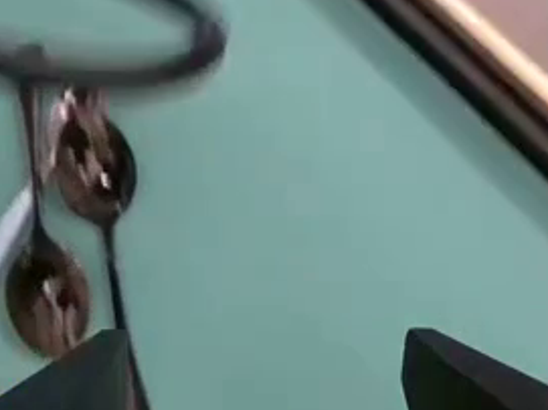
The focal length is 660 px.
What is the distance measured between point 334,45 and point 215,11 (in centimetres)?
6.7

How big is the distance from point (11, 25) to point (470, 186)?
258 mm

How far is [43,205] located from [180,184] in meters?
0.069

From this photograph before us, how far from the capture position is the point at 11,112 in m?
0.342

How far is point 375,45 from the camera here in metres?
0.356

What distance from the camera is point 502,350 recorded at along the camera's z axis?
300 millimetres

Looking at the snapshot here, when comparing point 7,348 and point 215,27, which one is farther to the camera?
point 215,27

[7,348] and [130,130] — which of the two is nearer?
[7,348]

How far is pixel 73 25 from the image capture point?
36.1 centimetres

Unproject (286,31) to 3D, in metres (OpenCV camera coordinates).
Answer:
(0.005, -0.091, 0.359)

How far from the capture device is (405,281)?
0.311 metres

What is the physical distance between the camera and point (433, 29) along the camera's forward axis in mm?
351

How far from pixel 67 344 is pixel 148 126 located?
0.385 ft

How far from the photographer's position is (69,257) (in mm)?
312

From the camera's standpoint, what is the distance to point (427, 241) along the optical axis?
0.318m

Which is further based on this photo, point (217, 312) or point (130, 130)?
point (130, 130)

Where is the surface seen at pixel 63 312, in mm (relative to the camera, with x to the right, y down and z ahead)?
(-99, 50, 301)

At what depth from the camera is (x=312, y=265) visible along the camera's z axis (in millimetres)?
313

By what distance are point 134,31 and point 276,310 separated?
17.0 centimetres

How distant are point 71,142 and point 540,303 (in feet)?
0.781

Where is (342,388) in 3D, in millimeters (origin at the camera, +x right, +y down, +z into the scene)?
(30, 82, 293)
